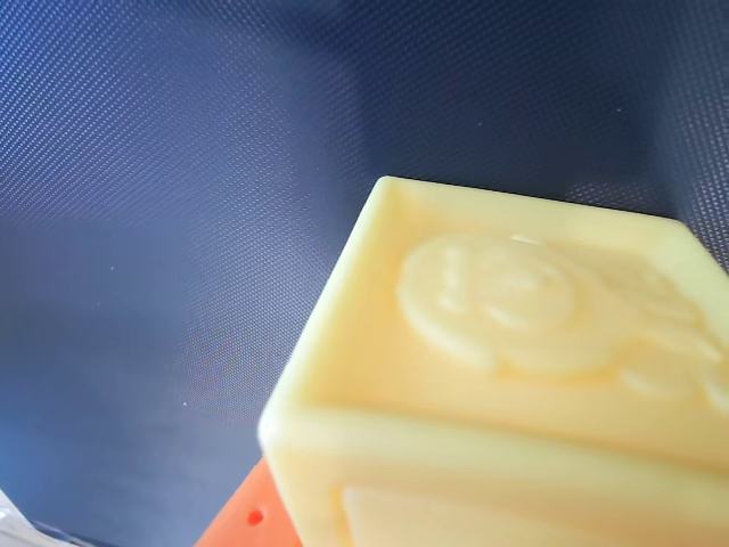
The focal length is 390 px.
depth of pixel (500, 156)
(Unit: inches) 5.4 in
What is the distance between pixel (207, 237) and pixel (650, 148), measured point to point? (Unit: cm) 17.1 cm
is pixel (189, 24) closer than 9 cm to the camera nope
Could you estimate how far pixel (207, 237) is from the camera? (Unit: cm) 17.8 cm
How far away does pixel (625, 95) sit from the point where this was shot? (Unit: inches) 4.7 in
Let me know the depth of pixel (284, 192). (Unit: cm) 15.9 cm
